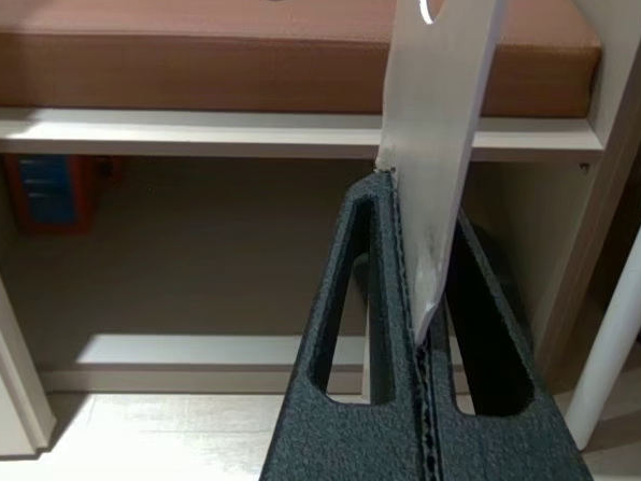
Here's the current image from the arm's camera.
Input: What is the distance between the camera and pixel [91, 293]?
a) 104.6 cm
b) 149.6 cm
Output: a
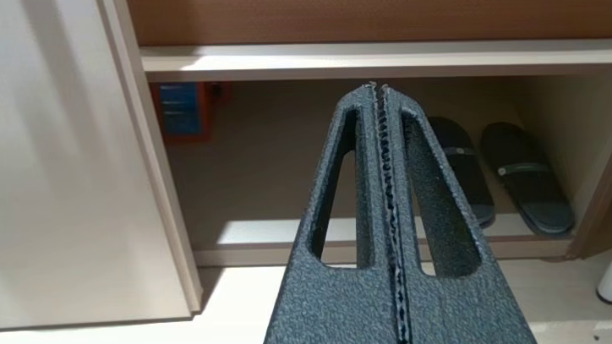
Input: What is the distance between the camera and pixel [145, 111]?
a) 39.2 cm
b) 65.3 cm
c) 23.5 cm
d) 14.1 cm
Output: b
